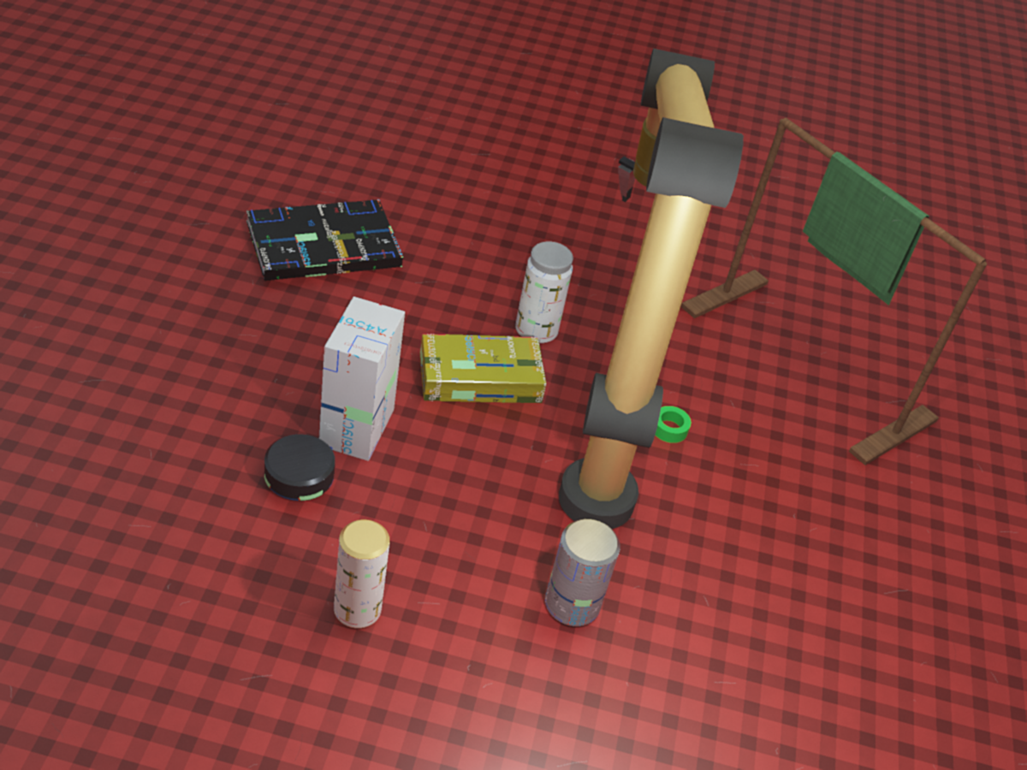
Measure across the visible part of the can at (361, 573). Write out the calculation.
Actual span ~ 5.1 cm
Edge pixels: (336, 572), (384, 575)
Span in the image = sqrt((384 - 336)**2 + (575 - 572)**2) = 48 px
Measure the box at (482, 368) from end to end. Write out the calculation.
Actual span ~ 16.3 cm
Edge pixels: (421, 367), (542, 369)
Span in the image = sqrt((542 - 421)**2 + (369 - 367)**2) = 121 px
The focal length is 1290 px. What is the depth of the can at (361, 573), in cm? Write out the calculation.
Depth = focal length * actual span / span in the image = 1290 * 5.1 / 48 = 137.1 cm
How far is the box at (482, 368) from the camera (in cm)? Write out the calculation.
Depth = focal length * actual span / span in the image = 1290 * 16.3 / 121 = 173.8 cm
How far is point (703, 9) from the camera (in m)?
2.608
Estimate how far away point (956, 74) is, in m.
2.566
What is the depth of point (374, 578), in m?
1.384
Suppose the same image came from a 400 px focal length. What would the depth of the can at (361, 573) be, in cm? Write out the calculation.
Depth = focal length * actual span / span in the image = 400 * 5.1 / 48 = 42.5 cm
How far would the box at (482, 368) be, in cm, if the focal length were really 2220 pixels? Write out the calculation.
Depth = focal length * actual span / span in the image = 2220 * 16.3 / 121 = 299.1 cm
